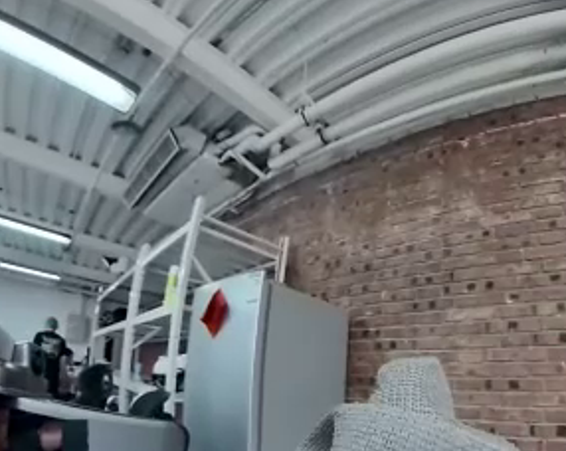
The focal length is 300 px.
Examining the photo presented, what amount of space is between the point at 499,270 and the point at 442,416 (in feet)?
3.929

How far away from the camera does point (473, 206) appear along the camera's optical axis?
1193 mm

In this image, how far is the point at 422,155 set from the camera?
1558mm

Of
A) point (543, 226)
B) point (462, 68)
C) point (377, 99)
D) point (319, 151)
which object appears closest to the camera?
point (543, 226)

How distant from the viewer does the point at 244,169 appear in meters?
2.417

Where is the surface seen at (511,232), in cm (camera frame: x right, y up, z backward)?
(91.1, 2.9, -100.5)

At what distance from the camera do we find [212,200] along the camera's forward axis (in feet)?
9.093

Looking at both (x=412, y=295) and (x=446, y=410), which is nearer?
(x=446, y=410)

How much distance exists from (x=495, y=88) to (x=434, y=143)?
43.5 centimetres

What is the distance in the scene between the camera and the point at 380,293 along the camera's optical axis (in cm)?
136.6

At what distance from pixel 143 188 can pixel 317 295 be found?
6.322ft

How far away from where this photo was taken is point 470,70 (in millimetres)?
1244

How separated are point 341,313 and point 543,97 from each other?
1513mm

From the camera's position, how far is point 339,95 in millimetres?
1571

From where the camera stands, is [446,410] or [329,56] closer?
[446,410]

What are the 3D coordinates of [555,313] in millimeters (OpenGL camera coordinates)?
(954, -260, -736)

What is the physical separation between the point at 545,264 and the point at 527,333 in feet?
0.961

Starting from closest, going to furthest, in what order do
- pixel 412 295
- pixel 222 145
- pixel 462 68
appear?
pixel 412 295
pixel 462 68
pixel 222 145

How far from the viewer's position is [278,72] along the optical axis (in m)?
1.999

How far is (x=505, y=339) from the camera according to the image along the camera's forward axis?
83.6 cm

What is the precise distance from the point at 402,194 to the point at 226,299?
101.0 centimetres

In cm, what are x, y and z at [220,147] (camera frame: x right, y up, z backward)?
(-46.6, 57.6, -241.6)

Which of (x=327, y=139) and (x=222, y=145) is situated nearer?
(x=327, y=139)
